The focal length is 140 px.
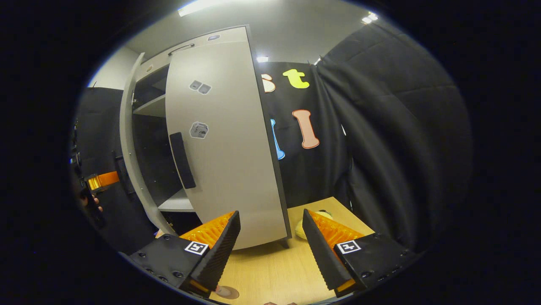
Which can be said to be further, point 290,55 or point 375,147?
point 290,55

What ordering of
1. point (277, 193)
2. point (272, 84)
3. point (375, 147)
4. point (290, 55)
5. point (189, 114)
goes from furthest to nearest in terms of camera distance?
point (290, 55) > point (272, 84) > point (375, 147) > point (277, 193) > point (189, 114)

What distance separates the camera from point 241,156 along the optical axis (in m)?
0.330

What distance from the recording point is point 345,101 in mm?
817

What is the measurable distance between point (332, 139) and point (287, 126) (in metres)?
0.382

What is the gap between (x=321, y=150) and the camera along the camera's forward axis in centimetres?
91.7

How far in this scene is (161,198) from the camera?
42.5 centimetres

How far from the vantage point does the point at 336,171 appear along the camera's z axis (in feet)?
3.071

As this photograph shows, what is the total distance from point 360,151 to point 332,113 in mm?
388

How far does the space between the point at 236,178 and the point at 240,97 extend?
0.770 ft

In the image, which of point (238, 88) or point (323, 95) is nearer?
point (238, 88)

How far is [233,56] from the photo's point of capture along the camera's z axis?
274 mm

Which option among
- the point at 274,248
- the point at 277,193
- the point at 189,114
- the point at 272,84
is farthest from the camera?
the point at 272,84

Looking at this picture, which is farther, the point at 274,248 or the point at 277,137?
the point at 277,137

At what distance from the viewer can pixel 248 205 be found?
1.177 feet

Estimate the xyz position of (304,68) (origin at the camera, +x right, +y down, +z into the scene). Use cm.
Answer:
(31.2, -91.0, 98.3)

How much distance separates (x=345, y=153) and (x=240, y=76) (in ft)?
3.077

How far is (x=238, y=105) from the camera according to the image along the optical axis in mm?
306

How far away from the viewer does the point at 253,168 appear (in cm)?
34.3

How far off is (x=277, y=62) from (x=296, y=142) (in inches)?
34.15

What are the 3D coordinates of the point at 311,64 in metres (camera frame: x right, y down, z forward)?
(0.398, -1.029, 1.010)

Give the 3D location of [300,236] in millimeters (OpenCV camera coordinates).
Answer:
(133, 422, 508)

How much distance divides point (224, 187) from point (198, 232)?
0.254 m
